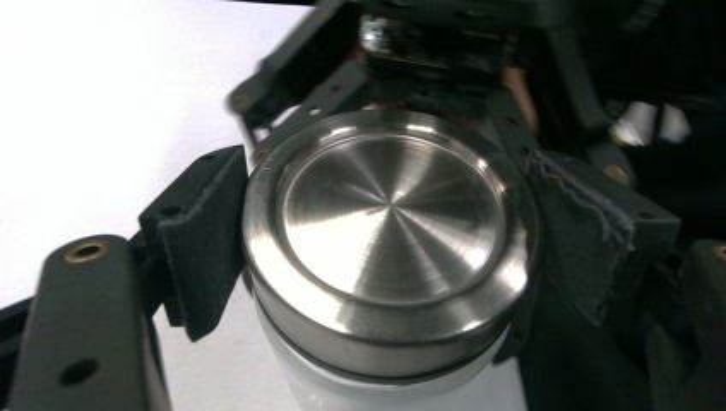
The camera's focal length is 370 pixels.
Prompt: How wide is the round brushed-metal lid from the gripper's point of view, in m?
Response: 0.063 metres

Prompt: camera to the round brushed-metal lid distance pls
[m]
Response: 0.082 metres

